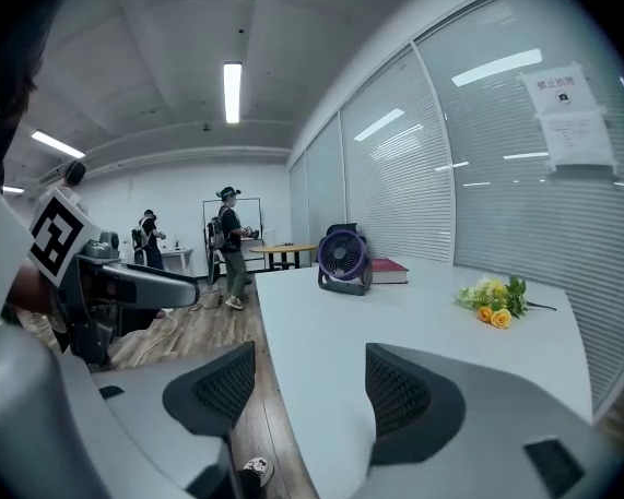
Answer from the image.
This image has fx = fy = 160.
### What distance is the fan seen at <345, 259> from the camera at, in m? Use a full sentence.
In camera coordinates, the fan seen at <345, 259> has a depth of 0.492 m.

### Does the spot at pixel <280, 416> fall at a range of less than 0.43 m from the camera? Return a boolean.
False

